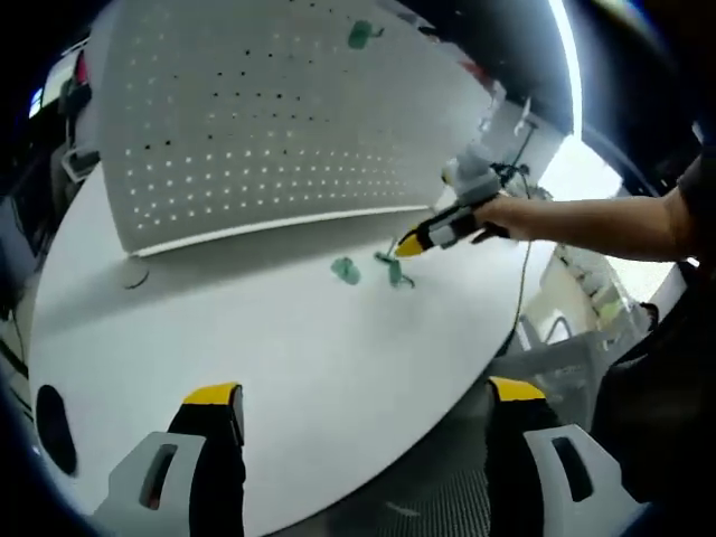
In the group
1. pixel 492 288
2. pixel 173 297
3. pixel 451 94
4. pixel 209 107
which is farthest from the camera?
pixel 492 288

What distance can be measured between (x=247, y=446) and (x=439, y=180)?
2.109ft

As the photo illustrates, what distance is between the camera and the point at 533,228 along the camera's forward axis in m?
0.25

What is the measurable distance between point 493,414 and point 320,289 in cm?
26.1

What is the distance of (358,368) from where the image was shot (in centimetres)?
24.7

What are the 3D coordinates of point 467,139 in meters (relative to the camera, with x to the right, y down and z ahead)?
(0.269, -0.340, 0.492)

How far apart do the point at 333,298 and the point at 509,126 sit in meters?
5.35

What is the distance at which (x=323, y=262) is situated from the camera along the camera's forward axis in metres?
0.34

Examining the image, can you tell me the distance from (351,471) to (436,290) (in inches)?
12.01

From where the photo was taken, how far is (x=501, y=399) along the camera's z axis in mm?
77

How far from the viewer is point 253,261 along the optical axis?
0.983ft

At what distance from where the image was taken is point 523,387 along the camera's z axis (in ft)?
0.27

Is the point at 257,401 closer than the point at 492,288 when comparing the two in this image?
Yes

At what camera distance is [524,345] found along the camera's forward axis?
61.4 cm

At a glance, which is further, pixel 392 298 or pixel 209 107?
pixel 392 298

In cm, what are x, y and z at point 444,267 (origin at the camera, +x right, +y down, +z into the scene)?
(16.3, -1.0, 44.5)

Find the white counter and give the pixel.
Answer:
[280, 369]

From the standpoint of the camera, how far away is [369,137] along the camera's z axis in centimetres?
33.8
